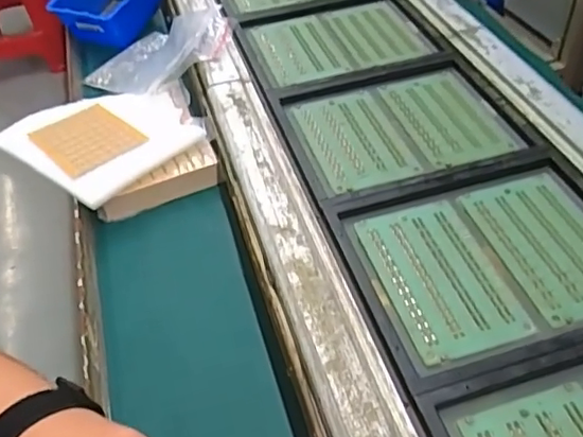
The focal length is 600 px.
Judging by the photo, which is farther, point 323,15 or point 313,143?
point 323,15

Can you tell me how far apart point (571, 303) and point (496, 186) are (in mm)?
126

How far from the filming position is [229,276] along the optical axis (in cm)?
57.1

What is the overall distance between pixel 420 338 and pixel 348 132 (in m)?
0.240

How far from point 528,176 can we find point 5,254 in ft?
4.449

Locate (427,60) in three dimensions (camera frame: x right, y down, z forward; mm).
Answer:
(148, -171, 647)

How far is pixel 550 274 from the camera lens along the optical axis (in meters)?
0.443

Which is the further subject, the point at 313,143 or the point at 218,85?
the point at 218,85

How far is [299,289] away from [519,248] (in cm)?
17.8

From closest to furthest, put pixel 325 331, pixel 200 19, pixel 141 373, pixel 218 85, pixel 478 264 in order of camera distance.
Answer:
pixel 325 331 → pixel 478 264 → pixel 141 373 → pixel 218 85 → pixel 200 19

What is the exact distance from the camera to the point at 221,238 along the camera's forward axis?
0.585 metres

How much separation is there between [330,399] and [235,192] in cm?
21.9

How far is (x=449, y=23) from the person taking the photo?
699 millimetres

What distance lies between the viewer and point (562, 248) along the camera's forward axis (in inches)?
18.24

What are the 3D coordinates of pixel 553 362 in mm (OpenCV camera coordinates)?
(170, 93, 386)

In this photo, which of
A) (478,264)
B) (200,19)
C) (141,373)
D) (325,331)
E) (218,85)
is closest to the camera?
(325,331)

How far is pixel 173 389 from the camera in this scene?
52.8cm

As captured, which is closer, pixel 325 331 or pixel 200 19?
pixel 325 331

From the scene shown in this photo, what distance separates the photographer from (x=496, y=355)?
39.2 centimetres

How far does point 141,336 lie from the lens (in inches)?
21.53

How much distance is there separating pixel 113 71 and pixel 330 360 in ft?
1.779

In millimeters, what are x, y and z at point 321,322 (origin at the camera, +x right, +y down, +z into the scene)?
(21, 73, 417)

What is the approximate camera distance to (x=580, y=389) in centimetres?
37.9
